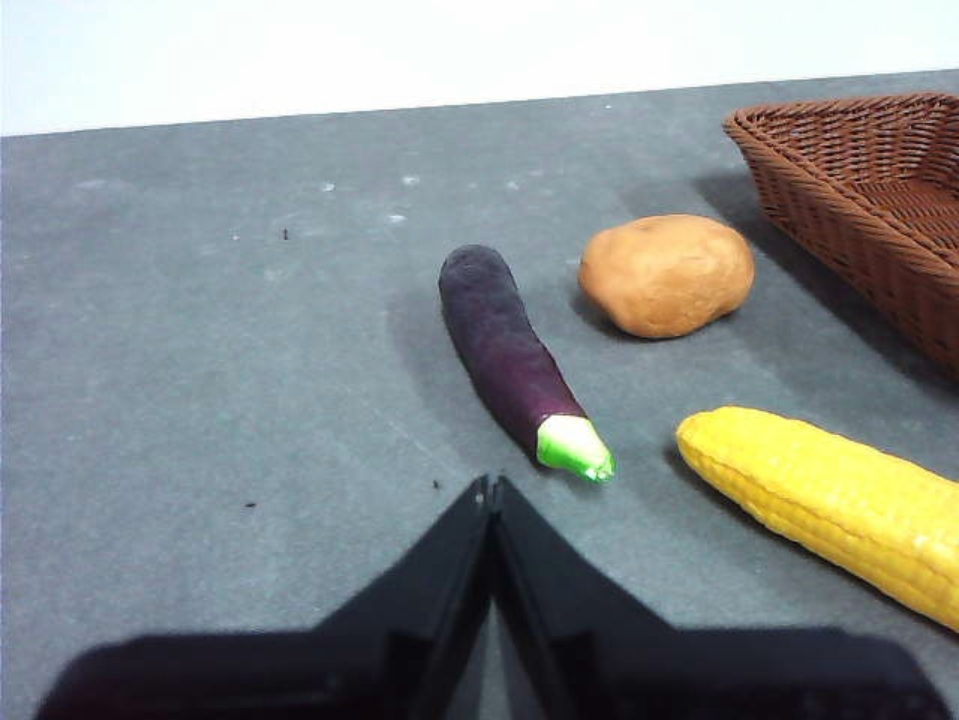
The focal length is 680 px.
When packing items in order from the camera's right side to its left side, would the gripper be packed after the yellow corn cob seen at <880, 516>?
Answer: yes
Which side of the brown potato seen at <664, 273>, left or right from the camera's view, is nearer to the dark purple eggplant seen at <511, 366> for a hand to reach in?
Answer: left
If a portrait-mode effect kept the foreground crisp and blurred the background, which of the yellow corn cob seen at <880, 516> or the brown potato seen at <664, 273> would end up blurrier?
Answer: the brown potato
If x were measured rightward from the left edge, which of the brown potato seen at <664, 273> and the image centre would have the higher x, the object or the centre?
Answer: the object
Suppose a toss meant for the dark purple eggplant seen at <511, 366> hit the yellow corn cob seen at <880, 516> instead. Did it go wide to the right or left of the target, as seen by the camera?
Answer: right
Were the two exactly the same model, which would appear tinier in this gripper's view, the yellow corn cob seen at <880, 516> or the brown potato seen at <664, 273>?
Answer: the brown potato
